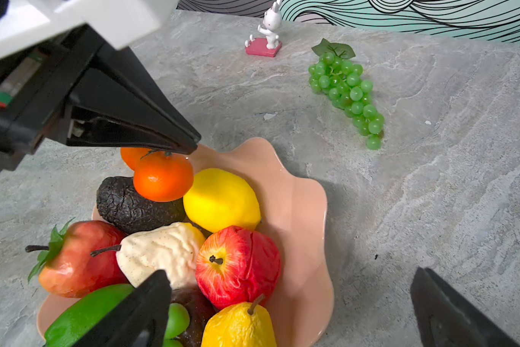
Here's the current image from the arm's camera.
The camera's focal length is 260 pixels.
Operator: In image coordinates, must the salmon-pink fruit bowl at (302,212) move up or down to reach the yellow pear?
Robot: down
Operator: Given the salmon-pink fruit bowl at (302,212), is the lemon left or right of it in the image?
Robot: left
Operator: With the red apple as the goal, is the required motion of the avocado to the left or to the right in the image?
Robot: right
Operator: which way from the yellow pear are the jaws in the image, right or left?
Robot: right
Operator: Taking the avocado as the reference, is the yellow pear farther or closer from the camera's point of view?
Robot: closer
Operator: Which way across the photo must the small orange at (163,176) be dragged so that it reaches the salmon-pink fruit bowl at (302,212)? Answer right or left.
Robot: right
Operator: camera-relative depth of the yellow pear versus the lemon: farther or closer?
Robot: closer
Operator: is the yellow pear closer to the camera than the salmon-pink fruit bowl at (302,212) or farther? one word please
Robot: closer
